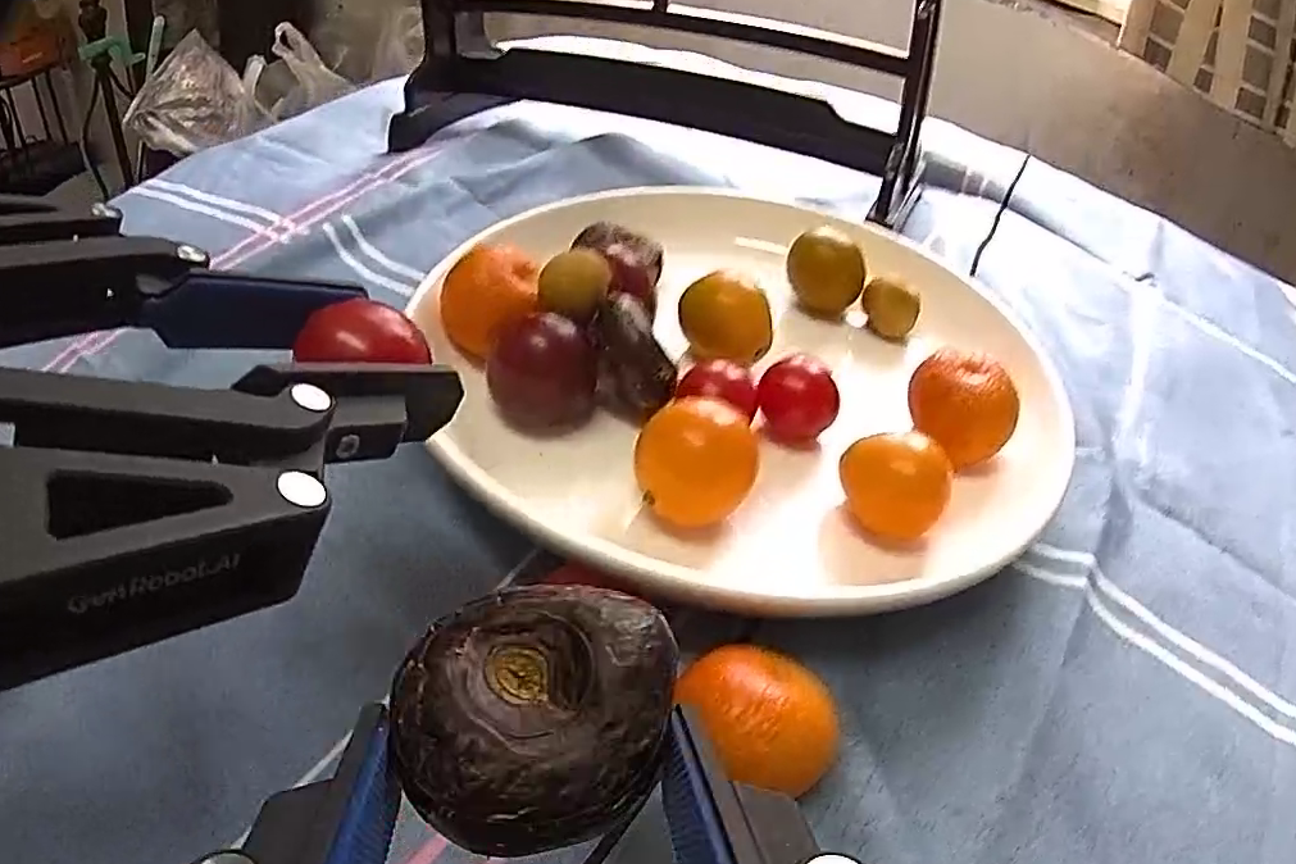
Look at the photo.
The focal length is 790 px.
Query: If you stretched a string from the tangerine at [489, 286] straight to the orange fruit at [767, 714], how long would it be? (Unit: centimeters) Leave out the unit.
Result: 18.6
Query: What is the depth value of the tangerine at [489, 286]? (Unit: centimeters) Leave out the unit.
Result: 28.3
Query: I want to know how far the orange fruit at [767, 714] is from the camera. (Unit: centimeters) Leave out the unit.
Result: 17.3
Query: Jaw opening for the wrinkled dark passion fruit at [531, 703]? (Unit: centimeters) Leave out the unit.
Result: 4.1
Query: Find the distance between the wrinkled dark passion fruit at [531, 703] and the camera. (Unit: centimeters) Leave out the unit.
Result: 11.3
